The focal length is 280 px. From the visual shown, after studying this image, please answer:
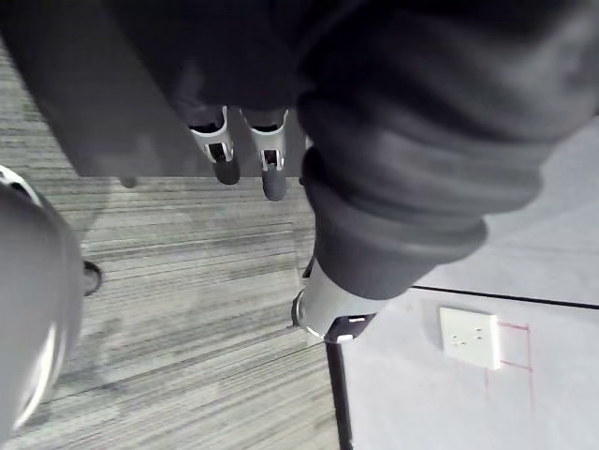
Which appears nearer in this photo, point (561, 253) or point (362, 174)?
point (362, 174)

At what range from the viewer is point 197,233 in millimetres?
568

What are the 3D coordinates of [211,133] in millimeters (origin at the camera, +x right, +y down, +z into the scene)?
(-53, -56, 158)

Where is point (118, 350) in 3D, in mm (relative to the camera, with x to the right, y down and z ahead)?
(-327, 200, 494)

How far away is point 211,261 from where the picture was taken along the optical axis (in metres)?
0.583

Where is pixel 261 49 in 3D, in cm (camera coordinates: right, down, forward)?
(-1.6, -6.4, 9.8)

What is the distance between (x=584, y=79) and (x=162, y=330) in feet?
2.010

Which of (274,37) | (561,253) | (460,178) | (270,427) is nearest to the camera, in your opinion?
(460,178)

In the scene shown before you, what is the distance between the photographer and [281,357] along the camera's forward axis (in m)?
0.661

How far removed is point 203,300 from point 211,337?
79 mm

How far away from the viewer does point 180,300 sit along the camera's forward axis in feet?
1.798

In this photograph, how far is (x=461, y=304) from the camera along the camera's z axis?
18.47 inches

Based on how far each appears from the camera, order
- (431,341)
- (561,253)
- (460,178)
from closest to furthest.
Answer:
(460,178)
(561,253)
(431,341)

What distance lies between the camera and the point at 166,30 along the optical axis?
89 millimetres

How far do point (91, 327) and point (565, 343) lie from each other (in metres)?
0.698

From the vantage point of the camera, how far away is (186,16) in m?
0.096

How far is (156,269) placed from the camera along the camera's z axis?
20.81 inches

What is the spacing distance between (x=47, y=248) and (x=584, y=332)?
0.513 meters

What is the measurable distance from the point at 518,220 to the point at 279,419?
2.044 ft

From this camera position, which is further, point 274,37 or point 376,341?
point 376,341

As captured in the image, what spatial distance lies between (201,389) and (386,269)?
2.028ft

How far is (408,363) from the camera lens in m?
0.577

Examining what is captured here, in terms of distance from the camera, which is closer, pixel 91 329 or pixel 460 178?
pixel 460 178
